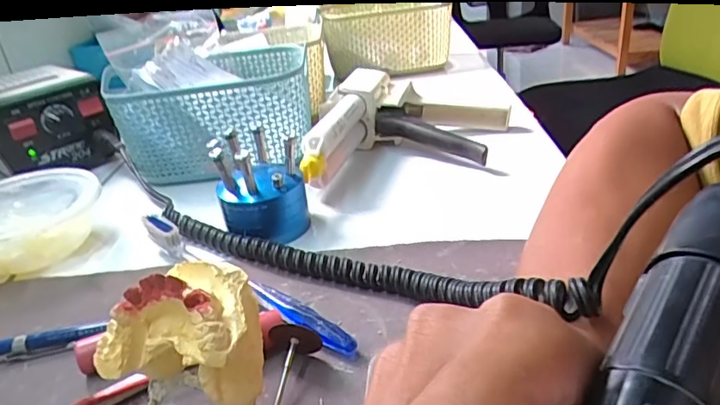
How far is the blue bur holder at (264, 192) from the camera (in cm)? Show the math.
Opposite edges: (258, 125), (279, 243)
Physical size across the line of sight ≈ 8.1 cm
Size in pixels = √((279 - 258)² + (243 - 125)²) = 120 px
Focal length ≈ 540 px
Depth = focal length · physical size / size in pixels = 540 · 8.1 / 120 = 36.5 cm
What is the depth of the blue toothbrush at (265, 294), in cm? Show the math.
Opposite edges: (143, 222), (358, 353)
Physical size across the line of sight ≈ 14.4 cm
Size in pixels = √((358 - 143)² + (353 - 222)²) = 252 px
Depth = focal length · physical size / size in pixels = 540 · 14.4 / 252 = 30.9 cm
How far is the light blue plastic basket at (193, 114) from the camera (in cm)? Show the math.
Opposite edges: (114, 124), (310, 100)
Physical size across the line of sight ≈ 17.8 cm
Size in pixels = √((310 - 114)² + (124 - 100)²) = 197 px
Depth = focal length · physical size / size in pixels = 540 · 17.8 / 197 = 48.8 cm
